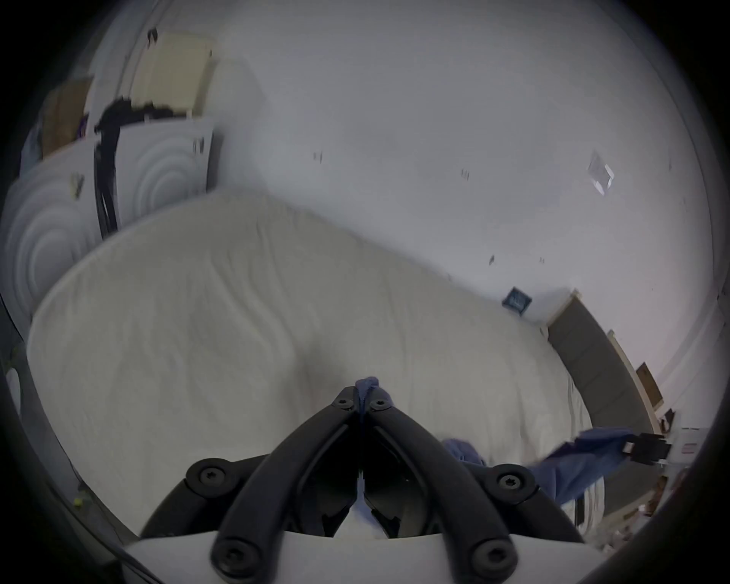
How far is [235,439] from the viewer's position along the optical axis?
0.784ft

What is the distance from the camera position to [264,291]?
1.566 feet

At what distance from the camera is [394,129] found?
2.429 feet

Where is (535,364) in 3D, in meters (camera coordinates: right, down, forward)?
(0.713, 0.300, 0.689)

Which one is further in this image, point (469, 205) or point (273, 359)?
point (469, 205)

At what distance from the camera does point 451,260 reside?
101.1 centimetres

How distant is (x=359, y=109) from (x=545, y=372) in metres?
1.371

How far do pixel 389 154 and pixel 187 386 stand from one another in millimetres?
1010

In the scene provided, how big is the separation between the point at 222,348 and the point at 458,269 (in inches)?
40.69

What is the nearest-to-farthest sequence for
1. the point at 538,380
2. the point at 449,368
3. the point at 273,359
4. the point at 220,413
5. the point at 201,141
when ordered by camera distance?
the point at 220,413 → the point at 273,359 → the point at 449,368 → the point at 538,380 → the point at 201,141

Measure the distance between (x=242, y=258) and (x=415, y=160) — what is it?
77.4 cm

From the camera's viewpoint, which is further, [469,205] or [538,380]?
[469,205]

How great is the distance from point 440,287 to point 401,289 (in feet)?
0.793

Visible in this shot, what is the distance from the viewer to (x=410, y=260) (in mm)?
974

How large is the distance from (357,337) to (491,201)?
850mm

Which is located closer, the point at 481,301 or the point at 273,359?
the point at 273,359

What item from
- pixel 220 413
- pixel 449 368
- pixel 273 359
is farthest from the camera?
pixel 449 368

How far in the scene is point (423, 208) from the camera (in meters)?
0.907

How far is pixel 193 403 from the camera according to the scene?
0.243 m

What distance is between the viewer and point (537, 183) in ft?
2.321

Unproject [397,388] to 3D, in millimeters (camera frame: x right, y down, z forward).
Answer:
(69, 202, 425)

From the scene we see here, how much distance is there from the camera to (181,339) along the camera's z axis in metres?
0.303

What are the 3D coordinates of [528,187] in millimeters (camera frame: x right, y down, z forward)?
(749, -487, 732)
